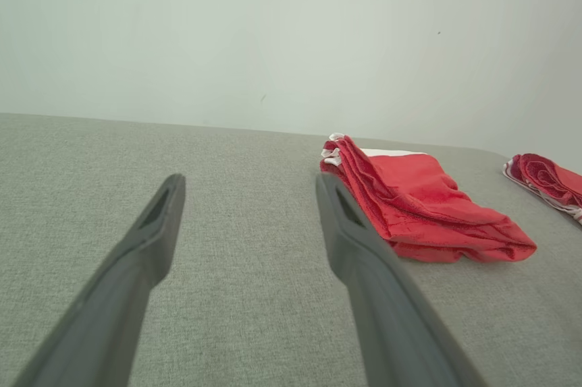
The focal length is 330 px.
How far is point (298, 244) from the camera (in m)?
0.270
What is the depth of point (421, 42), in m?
0.718
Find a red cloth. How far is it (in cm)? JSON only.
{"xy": [437, 228], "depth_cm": 26.0}
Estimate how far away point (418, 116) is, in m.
0.802
